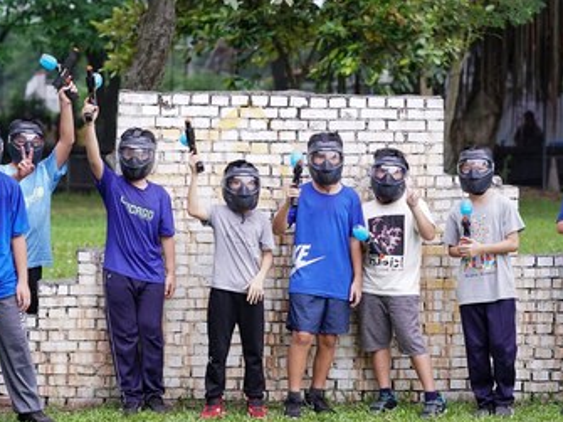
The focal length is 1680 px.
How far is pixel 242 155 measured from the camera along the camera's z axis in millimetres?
11148

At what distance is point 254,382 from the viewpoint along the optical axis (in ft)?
34.9

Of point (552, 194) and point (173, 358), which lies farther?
point (552, 194)

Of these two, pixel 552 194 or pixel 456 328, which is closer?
pixel 456 328

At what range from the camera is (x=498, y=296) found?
35.0 feet

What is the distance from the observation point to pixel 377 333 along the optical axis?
429 inches

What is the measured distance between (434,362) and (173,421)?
1975mm

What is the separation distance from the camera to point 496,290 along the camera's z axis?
421 inches

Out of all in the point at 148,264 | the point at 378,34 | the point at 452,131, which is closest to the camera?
the point at 148,264

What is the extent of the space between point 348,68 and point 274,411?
7145mm

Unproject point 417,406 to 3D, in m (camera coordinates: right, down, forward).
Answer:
(0.89, 1.28, 11.13)

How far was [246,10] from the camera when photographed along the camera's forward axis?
17.5 metres

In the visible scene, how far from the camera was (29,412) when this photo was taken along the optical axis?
33.0 ft

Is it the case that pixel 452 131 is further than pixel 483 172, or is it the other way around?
pixel 452 131

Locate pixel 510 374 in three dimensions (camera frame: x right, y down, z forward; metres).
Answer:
(1.44, 1.03, 10.70)

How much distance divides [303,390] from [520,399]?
1470 millimetres

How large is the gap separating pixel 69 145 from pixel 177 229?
3.78 feet

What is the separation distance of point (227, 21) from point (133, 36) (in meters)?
1.73

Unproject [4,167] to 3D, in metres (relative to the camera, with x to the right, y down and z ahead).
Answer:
(-1.79, -0.28, 10.81)

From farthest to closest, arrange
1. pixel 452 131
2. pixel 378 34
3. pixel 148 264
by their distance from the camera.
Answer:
pixel 452 131 → pixel 378 34 → pixel 148 264

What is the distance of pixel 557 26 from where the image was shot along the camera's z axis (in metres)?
31.6

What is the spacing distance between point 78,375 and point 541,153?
25.5 metres

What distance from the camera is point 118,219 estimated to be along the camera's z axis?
1058 cm
